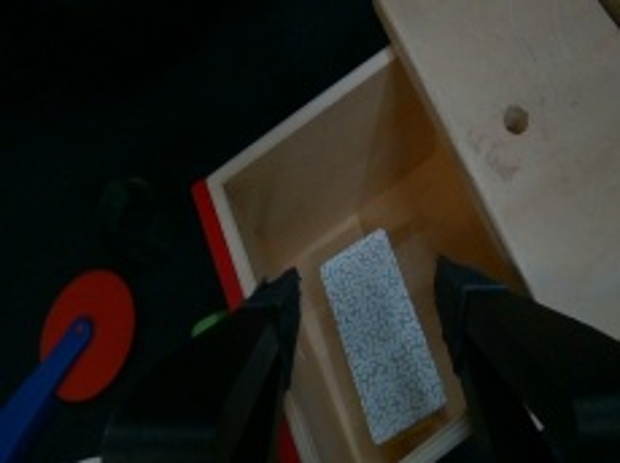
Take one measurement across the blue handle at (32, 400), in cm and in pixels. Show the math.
True size: about 2.0 cm
Edges: (14, 390), (46, 409)
Size in the image = sqrt((46 - 14)^2 + (409 - 390)^2) = 37 px
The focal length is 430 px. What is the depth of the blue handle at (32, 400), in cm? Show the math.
Distance = focal length * true size / size in the image = 430 * 2.0 / 37 = 23.2 cm
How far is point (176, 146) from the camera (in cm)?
28.8
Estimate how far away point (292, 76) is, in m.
0.295
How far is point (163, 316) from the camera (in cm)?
25.3
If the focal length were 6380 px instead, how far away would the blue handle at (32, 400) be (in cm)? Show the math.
Distance = focal length * true size / size in the image = 6380 * 2.0 / 37 = 344.9 cm
